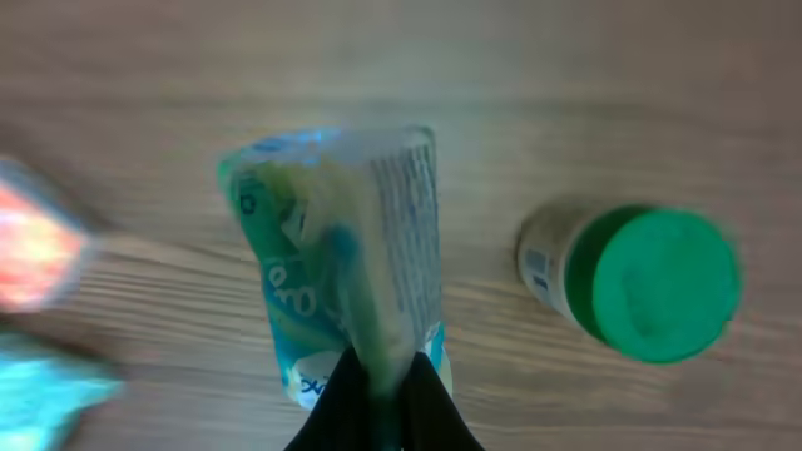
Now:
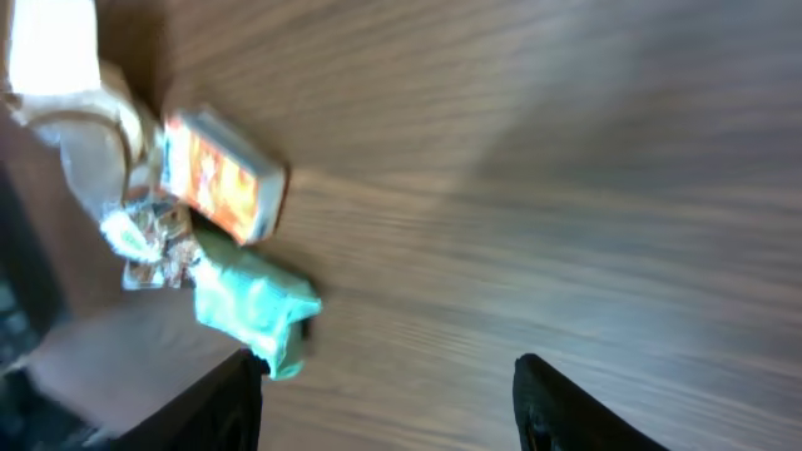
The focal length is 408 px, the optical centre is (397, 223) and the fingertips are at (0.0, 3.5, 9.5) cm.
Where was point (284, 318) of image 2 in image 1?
[55, 410]
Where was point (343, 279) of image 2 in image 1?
[147, 355]
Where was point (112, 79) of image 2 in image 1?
out of view
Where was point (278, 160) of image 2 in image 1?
[84, 217]
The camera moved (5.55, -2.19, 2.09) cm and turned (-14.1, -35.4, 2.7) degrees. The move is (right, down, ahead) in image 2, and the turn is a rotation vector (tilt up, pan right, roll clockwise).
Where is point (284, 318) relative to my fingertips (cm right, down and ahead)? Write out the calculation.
Match in image 1: (55, 410)
Lens distortion: small
With the camera's turn undone = (55, 410) rotated by (14.1, 35.4, -2.7) degrees = (379, 276)
Parallax in x = 379 − 284 = 95 px
Pixels from centre = 379 − 397 = -18 px
Depth = (focal length × move right − pixels from centre × move ahead) ÷ parallax = (408 × 5.55 − (-18) × 2.09) ÷ 95 = (2264.4 − (-37.62)) ÷ 95 = 2302.02 ÷ 95 = 24.2 cm
Right of the camera = (x − centre x) × depth ÷ focal length = (284 − 397) × 24.2 ÷ 408 = -6.7 cm
Down from the camera = (y − centre y) × depth ÷ focal length = (318 − 223) × 24.2 ÷ 408 = 5.6 cm
Offset = (right, down, depth) − fingertips = (-6.7, 5.6, 24.2) − (0.0, 3.5, 9.5) = (-6.7, 2.1, 14.7) cm
Between the fingers? no
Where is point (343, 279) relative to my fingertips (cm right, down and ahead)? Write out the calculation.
Match in image 1: (147, 355)
Lens distortion: small
With the camera's turn undone = (147, 355) rotated by (14.1, 35.4, -2.7) degrees = (433, 241)
Parallax in x = 433 − 343 = 90 px
Pixels from centre = 433 − 397 = 36 px
Depth = (focal length × move right − pixels from centre × move ahead) ÷ parallax = (408 × 5.55 − 36 × 2.09) ÷ 90 = (2264.4 − 75.24) ÷ 90 = 2189.16 ÷ 90 = 24.3 cm
Right of the camera = (x − centre x) × depth ÷ focal length = (343 − 397) × 24.3 ÷ 408 = -3.2 cm
Down from the camera = (y − centre y) × depth ÷ focal length = (279 − 223) × 24.3 ÷ 408 = 3.3 cm
Offset = (right, down, depth) − fingertips = (-3.2, 3.3, 24.3) − (0.0, 3.5, 9.5) = (-3.2, -0.2, 14.8) cm
Between the fingers? no
